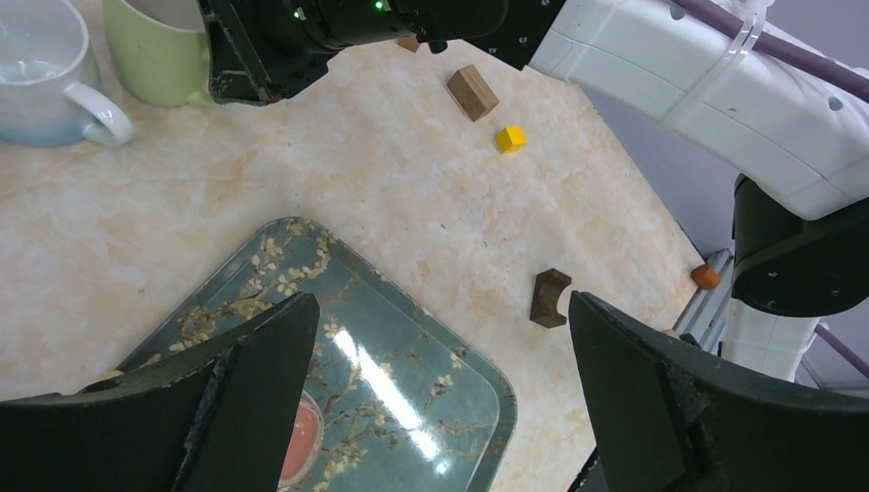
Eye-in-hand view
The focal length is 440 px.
Question: To centre the green mug located at [155, 28] in a zoomed-in view, which direction should the view window pan, right or left?
1) right 2) left
Answer: 2) left

Question: To get the green mug located at [155, 28] sliding away from the yellow cube located at [511, 137], which side of it do I hit, left or right, camera view?
1) left 2) right
Answer: 2) right

Question: If a depth cutoff kept only the closer of the yellow cube located at [511, 137] and the green mug located at [155, 28], would the yellow cube located at [511, 137] be cut out?
1) yes 2) no
Answer: 1) yes

Question: Measuring distance in pixels from the image's bottom edge, which of the green mug located at [155, 28] or the yellow cube located at [511, 137] is closer?
1) the yellow cube 2) the green mug
Answer: 1) the yellow cube

